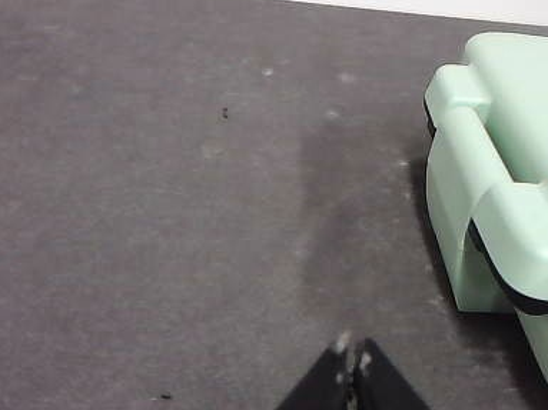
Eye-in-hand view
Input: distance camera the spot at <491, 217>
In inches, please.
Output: ~9.7 inches.
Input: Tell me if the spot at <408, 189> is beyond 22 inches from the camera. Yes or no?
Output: No.
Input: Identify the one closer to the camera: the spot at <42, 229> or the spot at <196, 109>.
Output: The spot at <42, 229>.
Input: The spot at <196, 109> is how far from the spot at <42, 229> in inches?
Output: ~6.2 inches.
